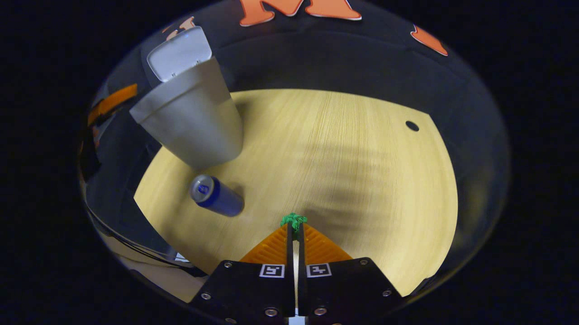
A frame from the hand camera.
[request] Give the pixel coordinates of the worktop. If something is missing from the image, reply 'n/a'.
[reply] (353,171)
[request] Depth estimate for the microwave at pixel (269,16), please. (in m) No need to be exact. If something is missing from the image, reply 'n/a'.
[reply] n/a
